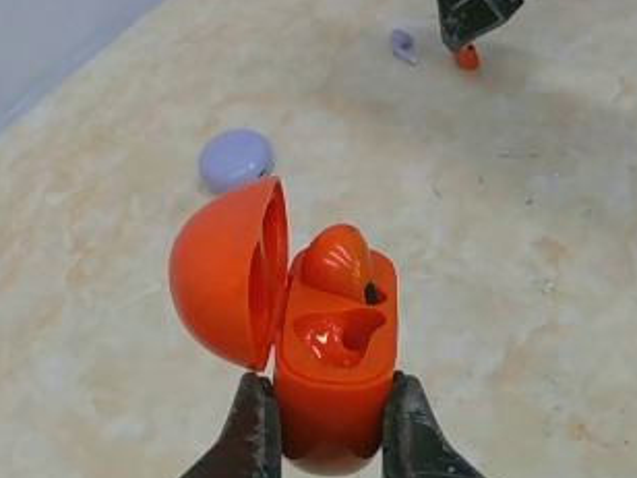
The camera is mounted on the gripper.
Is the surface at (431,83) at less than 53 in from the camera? yep
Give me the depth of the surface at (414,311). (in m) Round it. I'd estimate 0.45 m.
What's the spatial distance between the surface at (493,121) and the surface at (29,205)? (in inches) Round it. Roughly 13 in.
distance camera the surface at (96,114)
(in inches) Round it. About 25 in from the camera.
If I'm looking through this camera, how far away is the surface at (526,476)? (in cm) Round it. Maybe 37 cm.
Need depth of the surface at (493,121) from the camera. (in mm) That's 530 mm.
